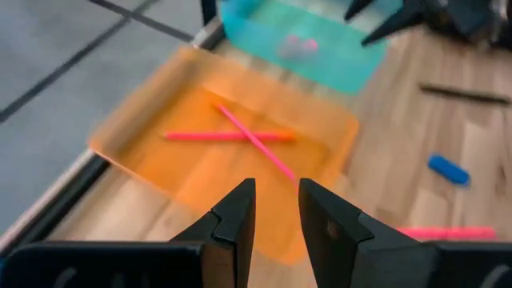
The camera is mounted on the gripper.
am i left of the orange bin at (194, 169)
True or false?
false
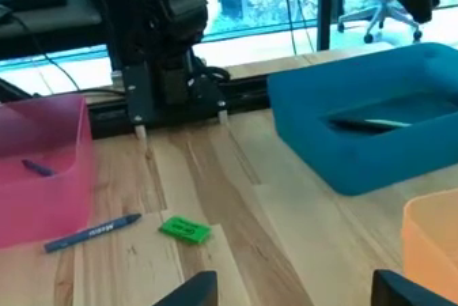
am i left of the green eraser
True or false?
false
